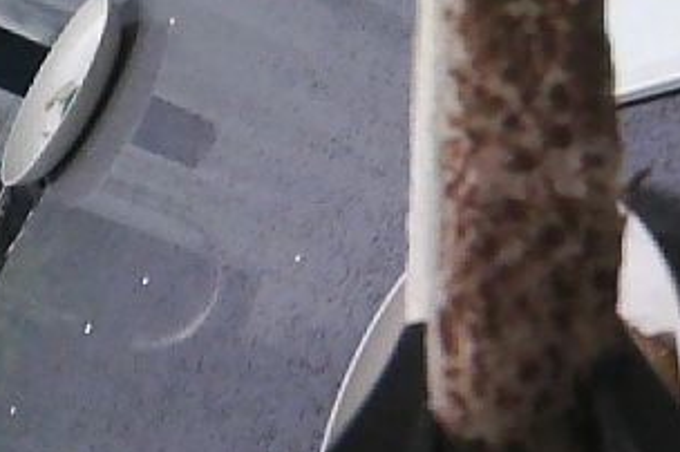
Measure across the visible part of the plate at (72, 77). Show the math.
Real span ~ 19.4 cm
Opposite edges: (19, 183), (109, 3)
Span in pixels = sqrt((109 - 19)**2 + (183 - 3)**2) = 201 px
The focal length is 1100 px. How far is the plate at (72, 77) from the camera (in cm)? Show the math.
Depth = focal length * real span / span in pixels = 1100 * 19.4 / 201 = 106.2 cm
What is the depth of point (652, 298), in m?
0.331
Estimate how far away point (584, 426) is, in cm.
9.4
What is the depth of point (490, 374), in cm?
9.8
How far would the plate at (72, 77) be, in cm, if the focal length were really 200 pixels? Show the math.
Depth = focal length * real span / span in pixels = 200 * 19.4 / 201 = 19.3 cm
